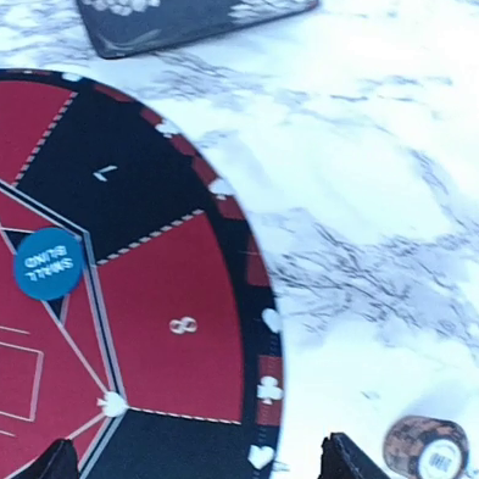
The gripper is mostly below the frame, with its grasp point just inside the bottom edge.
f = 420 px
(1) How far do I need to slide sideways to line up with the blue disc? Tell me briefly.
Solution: 0.095 m to the left, approximately.
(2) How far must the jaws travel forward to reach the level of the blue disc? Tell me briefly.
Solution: The blue disc: 0.173 m.
